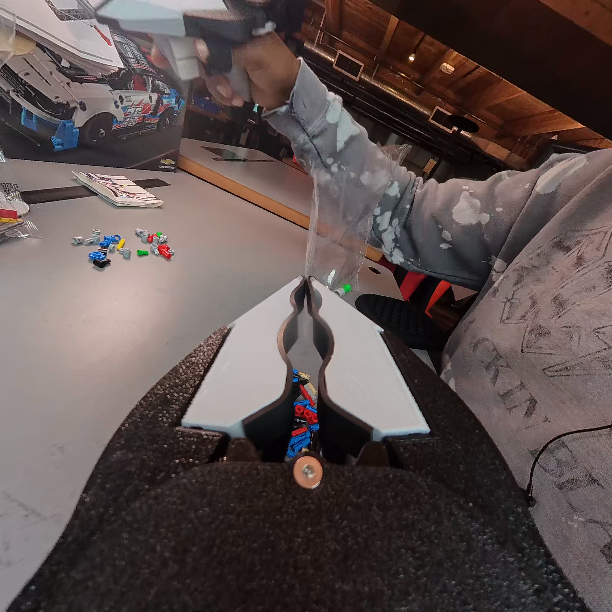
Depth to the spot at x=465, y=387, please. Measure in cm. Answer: 32.5 cm
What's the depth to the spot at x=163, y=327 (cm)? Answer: 24.5 cm
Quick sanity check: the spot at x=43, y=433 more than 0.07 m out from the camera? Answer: yes
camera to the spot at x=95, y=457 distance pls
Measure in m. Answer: 0.149 m
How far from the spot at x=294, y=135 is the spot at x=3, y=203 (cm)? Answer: 32.1 cm
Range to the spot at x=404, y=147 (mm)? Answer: 275 mm
